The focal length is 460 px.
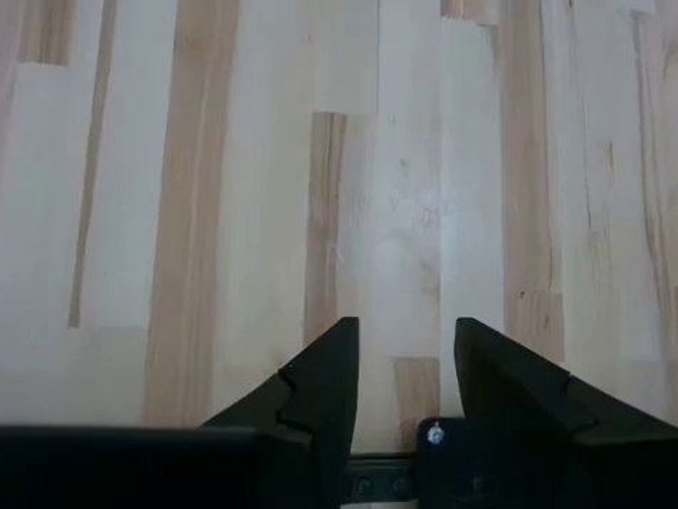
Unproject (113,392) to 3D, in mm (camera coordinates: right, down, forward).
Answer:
(-129, 79, 268)

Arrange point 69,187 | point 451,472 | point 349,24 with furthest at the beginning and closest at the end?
point 349,24
point 69,187
point 451,472

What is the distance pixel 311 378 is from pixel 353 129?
0.26m

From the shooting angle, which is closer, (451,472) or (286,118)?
(451,472)

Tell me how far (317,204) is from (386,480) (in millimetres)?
173

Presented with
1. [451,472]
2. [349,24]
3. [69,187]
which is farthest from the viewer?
[349,24]

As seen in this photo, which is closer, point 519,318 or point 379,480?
point 379,480

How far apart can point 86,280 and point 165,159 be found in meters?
0.09

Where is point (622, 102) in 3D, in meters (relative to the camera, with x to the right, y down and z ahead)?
(0.214, -0.115, 0.332)

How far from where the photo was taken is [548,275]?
0.31m

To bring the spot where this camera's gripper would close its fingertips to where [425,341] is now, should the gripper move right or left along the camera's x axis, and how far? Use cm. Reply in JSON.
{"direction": "right", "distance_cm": 3.9}

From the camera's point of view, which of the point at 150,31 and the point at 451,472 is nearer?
the point at 451,472

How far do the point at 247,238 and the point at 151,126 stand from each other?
0.301 feet

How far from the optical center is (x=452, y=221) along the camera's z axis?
30.5cm

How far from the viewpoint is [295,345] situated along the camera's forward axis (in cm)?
28.3

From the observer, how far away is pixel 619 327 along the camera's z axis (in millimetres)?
308

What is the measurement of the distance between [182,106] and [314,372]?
26.5 cm

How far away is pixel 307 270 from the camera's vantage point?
0.951 ft

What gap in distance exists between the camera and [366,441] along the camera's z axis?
279 mm

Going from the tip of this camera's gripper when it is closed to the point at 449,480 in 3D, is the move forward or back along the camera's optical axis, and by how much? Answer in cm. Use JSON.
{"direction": "forward", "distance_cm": 14.5}

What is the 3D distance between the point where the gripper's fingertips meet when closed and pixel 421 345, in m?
0.19

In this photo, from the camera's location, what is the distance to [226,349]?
0.913 ft

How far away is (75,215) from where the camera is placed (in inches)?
11.00

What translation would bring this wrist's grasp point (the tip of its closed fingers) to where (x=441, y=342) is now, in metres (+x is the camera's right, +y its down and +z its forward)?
(0.050, 0.038, 0.184)

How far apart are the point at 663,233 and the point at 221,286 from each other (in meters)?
0.31

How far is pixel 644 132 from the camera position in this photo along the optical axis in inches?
13.04

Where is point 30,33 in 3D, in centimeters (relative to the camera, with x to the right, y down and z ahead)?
(-18.9, -13.6, 29.1)
